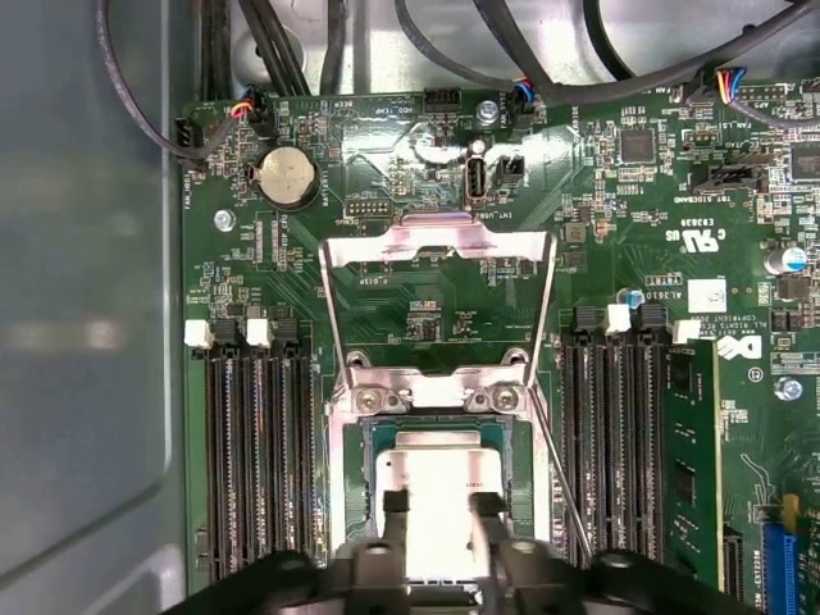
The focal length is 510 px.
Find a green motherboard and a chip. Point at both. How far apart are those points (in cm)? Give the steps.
Green motherboard: at (668, 205), depth ≈ 17.5 cm
Chip: at (636, 141), depth ≈ 17.6 cm
Gap across the image ≈ 2.5 cm
Depth gap = 17.6 - 17.5 = 0.1 cm
Distance = √(gap across the image² + depth gap²) = √(2.5² + 0.1²) = 2.5 cm
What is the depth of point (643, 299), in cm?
16.8
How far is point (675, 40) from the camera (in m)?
0.19
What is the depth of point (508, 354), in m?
0.18
